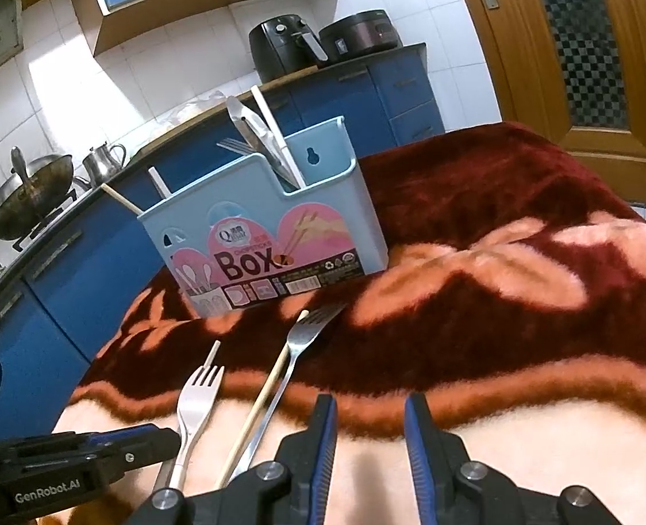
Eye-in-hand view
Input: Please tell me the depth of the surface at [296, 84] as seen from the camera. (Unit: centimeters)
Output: Its depth is about 97.0 centimeters.
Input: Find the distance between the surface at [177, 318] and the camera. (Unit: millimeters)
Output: I'd say 380 millimeters.
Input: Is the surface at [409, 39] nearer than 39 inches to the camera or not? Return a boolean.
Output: false
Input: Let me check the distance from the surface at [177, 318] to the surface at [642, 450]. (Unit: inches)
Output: Looks like 16.4 inches.
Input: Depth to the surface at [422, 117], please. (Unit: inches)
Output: Close to 54.5 inches.
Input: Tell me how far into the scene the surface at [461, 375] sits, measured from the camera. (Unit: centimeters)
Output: Around 14.3 centimeters.
